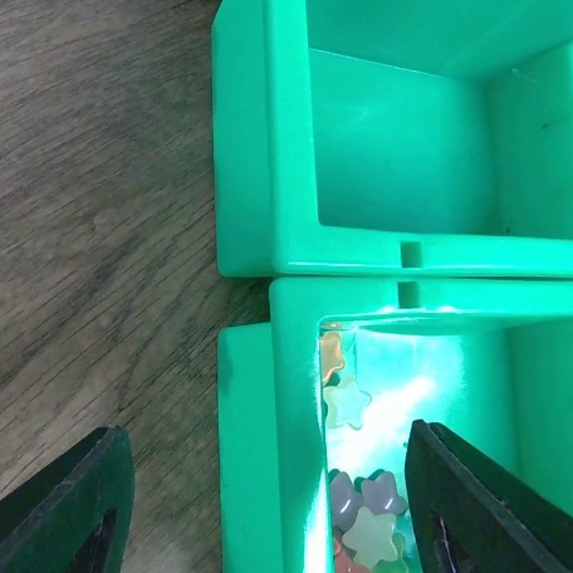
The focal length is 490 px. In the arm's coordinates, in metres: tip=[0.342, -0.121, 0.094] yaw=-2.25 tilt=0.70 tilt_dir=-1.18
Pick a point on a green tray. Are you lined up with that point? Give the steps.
Green tray: pixel (504, 362)
Spot straight below the gripper: (181, 412)
Error right in the image ≈ 0.152 m
Error up in the image ≈ 0.014 m
Image right, in the arm's axes = (cos(yaw), sin(yaw)) = (cos(-2.25), sin(-2.25)) = (-0.628, -0.778)
Image up, in the arm's axes = (-sin(yaw), cos(yaw)) = (0.778, -0.628)
Move = error right · image right + error up · image up = 0.152 · (-0.628, -0.778) + 0.014 · (0.778, -0.628) = (-0.085, -0.127) m
Target = tip + move = (0.342, -0.121) + (-0.085, -0.127) = (0.257, -0.248) m
Distance to move = √((-0.085)² + (-0.127)²) = 0.153 m
Lined up (within 0.02 m)? 0.153 ≥ 0.02, so no
